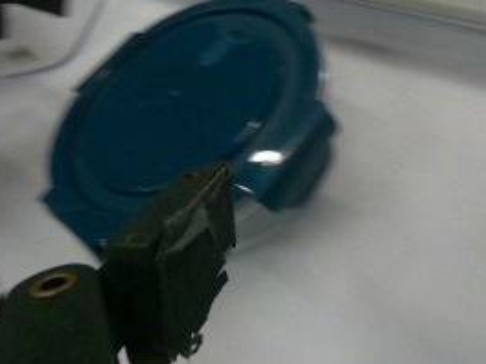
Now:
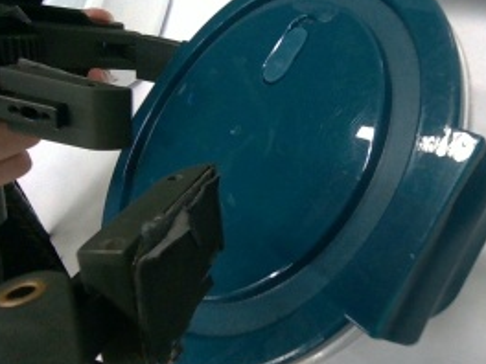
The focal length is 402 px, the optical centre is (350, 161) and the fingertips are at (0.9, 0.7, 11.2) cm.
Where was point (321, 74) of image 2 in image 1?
[240, 67]
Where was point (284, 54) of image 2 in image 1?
[215, 50]
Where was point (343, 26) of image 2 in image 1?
[257, 41]
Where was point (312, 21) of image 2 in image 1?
[238, 35]
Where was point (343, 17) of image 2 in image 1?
[259, 37]
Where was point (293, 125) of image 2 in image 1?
[218, 95]
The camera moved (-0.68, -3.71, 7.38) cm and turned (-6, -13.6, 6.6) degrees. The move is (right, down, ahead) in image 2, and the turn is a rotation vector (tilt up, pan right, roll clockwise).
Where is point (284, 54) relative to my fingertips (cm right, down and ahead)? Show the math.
Same point in image 1: (215, 50)
Lens distortion: small
With the camera's turn undone = (215, 50) rotated by (6, 13.6, -6.6) degrees = (299, 21)
Disparity in y = 21 − 54 = -33 px
Pixels from centre = 21 − 161 = -140 px
Depth = (focal length × move down − pixels from centre × move ahead) ÷ disparity = (402 × (-3.71) − (-140) × 7.38) ÷ (-33) = (-1491.42 − (-1033.2)) ÷ (-33) = -458.22 ÷ (-33) = 13.9 cm
Right of the camera = (x − centre x) × depth ÷ focal length = (284 − 350) × 13.9 ÷ 402 = -2.3 cm
Down from the camera = (y − centre y) × depth ÷ focal length = (54 − 161) × 13.9 ÷ 402 = -3.7 cm
From the fingertips = (right, down, depth) − fingertips = (-2.3, -3.7, 13.9) − (0.9, 0.7, 11.2) = (-3.2, -4.4, 2.7) cm
Between the fingers? no
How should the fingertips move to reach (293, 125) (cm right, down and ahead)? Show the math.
Same point in image 1: (218, 95)
Lens distortion: small
With the camera's turn undone = (218, 95) rotated by (6, 13.6, -6.6) degrees = (307, 65)
Disparity in y = 65 − 125 = -60 px
Pixels from centre = 65 − 161 = -96 px
Depth = (focal length × move down − pixels from centre × move ahead) ÷ disparity = (402 × (-3.71) − (-96) × 7.38) ÷ (-60) = (-1491.42 − (-708.48)) ÷ (-60) = -782.94 ÷ (-60) = 13.0 cm
Right of the camera = (x − centre x) × depth ÷ focal length = (293 − 350) × 13.0 ÷ 402 = -1.8 cm
Down from the camera = (y − centre y) × depth ÷ focal length = (125 − 161) × 13.0 ÷ 402 = -1.2 cm
From the fingertips = (right, down, depth) − fingertips = (-1.8, -1.2, 13.0) − (0.9, 0.7, 11.2) = (-2.7, -1.9, 1.8) cm
Between the fingers? no
